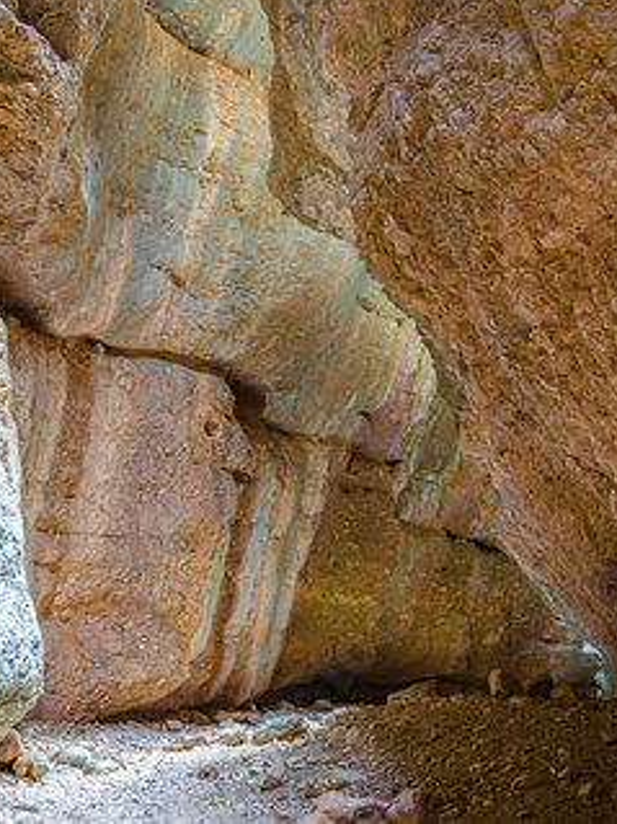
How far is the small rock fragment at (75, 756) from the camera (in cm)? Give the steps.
Endpoints: (57, 752), (90, 759)
Physical size ~ 20.9 cm
Apparent size = sqrt((90 - 57)**2 + (759 - 752)**2) = 34 px
Focal length ~ 770 px
Distance from the camera = focal length * physical size / apparent size = 770 * 20.9 / 34 = 473.3 cm
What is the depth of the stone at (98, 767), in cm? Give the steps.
Endpoints: (81, 766), (120, 765)
Physical size ~ 23.4 cm
Apparent size = sqrt((120 - 81)**2 + (766 - 765)**2) = 39 px
Distance from the camera = focal length * physical size / apparent size = 770 * 23.4 / 39 = 462.0 cm
